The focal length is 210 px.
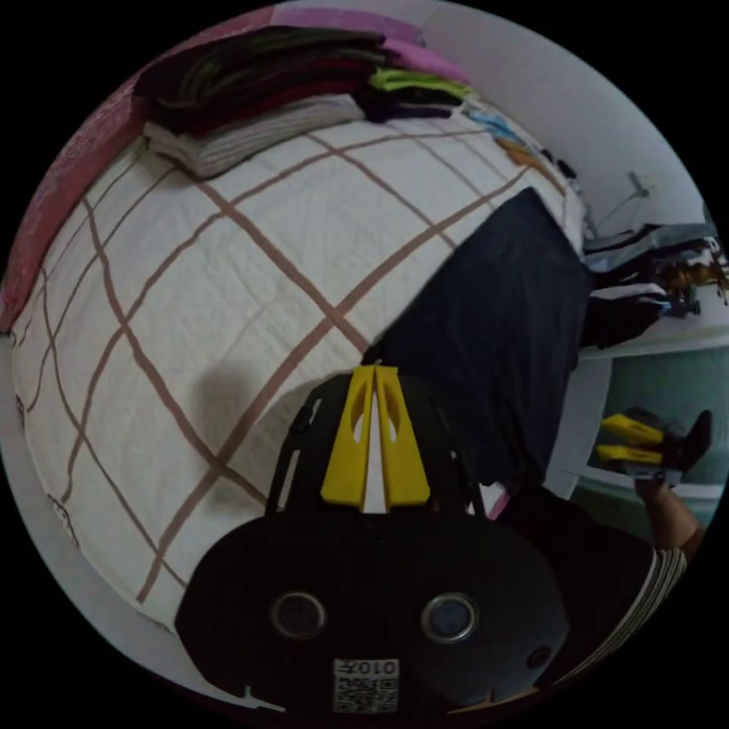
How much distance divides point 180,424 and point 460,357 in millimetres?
289

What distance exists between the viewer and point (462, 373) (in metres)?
0.214

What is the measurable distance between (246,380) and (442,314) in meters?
0.206

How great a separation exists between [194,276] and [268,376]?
0.456 ft

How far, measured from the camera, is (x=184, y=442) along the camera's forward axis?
5.86 inches

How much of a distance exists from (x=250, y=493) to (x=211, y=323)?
0.163 m

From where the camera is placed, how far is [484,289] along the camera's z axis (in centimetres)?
23.5

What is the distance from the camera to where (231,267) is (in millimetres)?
175

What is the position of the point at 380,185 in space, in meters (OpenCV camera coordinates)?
(0.015, -0.258, 0.229)

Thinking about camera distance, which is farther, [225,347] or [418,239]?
[418,239]

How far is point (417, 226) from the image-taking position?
0.773ft

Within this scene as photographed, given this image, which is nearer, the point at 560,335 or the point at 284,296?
the point at 284,296

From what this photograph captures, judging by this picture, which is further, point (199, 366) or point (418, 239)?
point (418, 239)

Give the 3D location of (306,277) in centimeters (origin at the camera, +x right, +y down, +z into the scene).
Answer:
(-6.3, -9.3, 19.5)

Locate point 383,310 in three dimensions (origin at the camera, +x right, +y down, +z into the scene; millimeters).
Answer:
(14, -62, 212)

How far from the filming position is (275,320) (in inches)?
7.25

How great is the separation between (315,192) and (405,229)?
123mm

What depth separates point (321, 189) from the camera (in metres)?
0.207

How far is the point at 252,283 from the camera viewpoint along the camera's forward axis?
0.180 meters

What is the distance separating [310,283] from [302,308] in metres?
0.028

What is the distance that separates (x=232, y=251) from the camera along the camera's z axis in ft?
0.575
